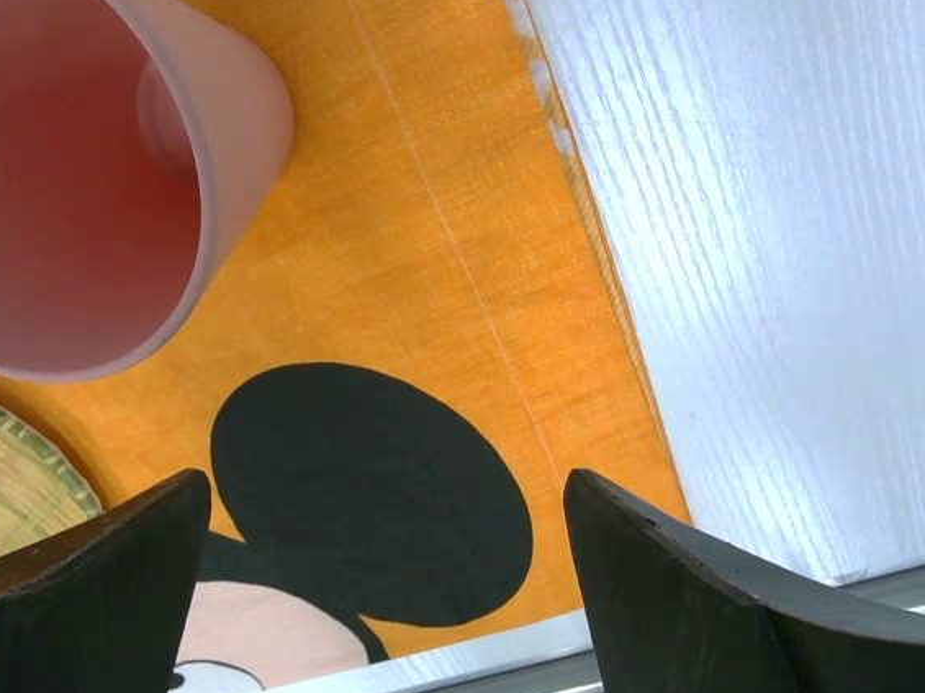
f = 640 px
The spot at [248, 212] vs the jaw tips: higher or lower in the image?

Higher.

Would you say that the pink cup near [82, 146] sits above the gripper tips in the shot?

Yep.

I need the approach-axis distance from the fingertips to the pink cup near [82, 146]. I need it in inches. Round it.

4

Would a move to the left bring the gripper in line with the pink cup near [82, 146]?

Yep.

